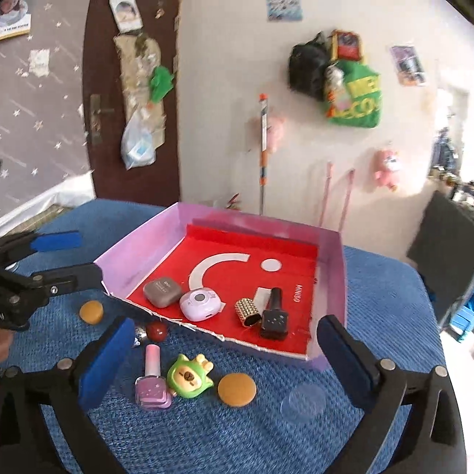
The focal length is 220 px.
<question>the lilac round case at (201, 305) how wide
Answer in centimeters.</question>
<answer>5.1 centimeters</answer>
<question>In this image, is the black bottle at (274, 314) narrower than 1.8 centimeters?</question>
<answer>nope</answer>
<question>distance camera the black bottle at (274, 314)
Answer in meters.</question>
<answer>0.267 meters</answer>
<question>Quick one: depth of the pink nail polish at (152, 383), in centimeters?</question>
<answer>19.3 centimeters</answer>
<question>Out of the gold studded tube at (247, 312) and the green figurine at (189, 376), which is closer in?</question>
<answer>the green figurine</answer>
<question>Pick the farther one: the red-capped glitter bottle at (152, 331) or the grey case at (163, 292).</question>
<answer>the grey case</answer>
